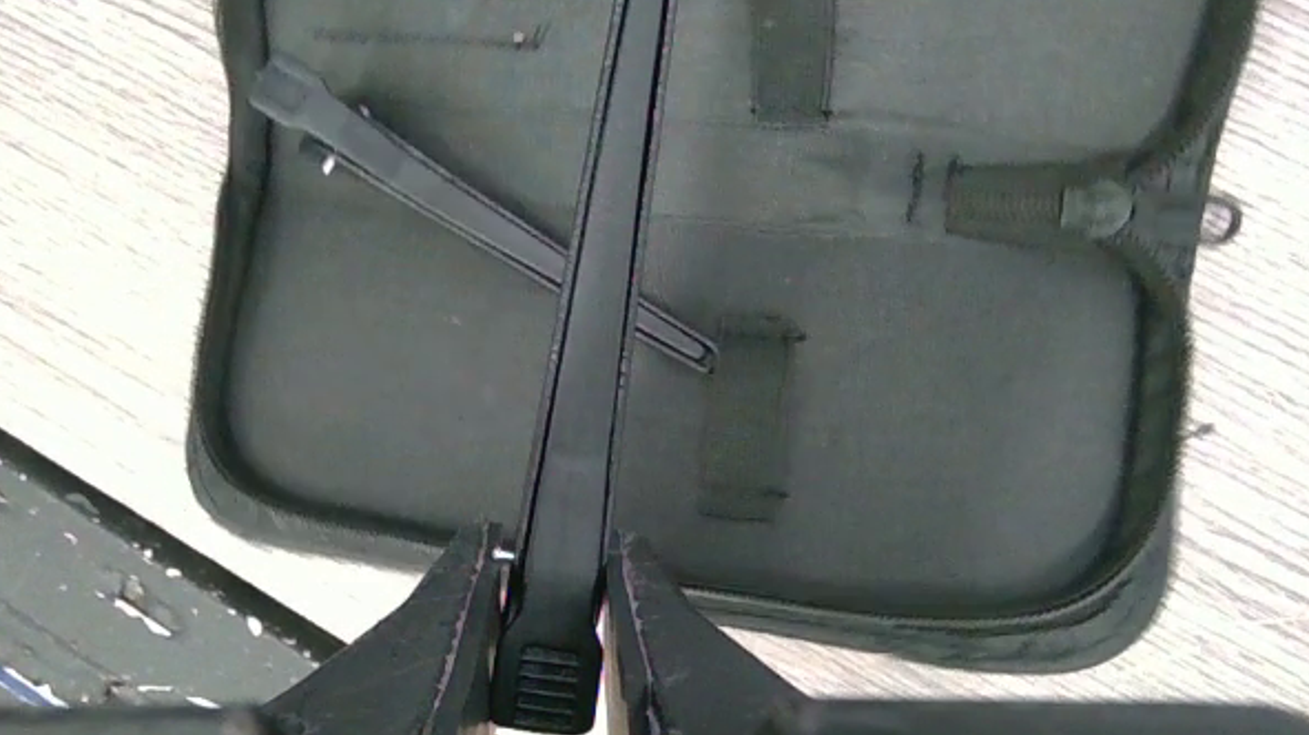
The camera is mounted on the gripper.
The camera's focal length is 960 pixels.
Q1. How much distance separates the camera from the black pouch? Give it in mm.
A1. approx. 200 millimetres

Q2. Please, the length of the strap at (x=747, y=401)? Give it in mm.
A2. approx. 46 millimetres

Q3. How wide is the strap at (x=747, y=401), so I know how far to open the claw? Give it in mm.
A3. approx. 18 millimetres

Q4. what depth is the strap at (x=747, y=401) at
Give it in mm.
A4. approx. 215 millimetres

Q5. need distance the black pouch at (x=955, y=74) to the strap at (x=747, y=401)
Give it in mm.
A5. approx. 81 millimetres

